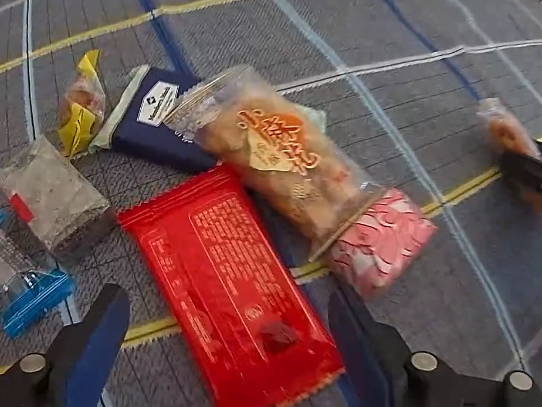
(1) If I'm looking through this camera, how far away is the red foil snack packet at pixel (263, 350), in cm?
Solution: 13.5 cm
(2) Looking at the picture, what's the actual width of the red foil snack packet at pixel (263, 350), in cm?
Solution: 5.0 cm
